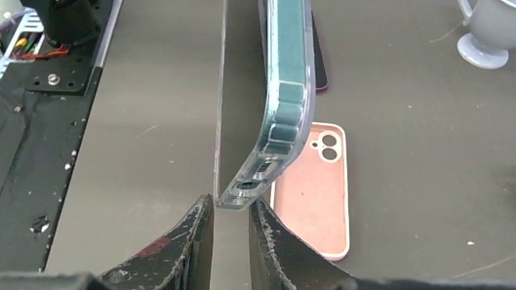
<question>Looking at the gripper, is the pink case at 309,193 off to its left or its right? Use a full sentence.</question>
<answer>Relative to the end effector, the pink case at 309,193 falls on the right.</answer>
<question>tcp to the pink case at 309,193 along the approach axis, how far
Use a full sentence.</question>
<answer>Projected onto the approach axis, the distance from the fingertips to the pink case at 309,193 comes to 13.8 cm.</answer>
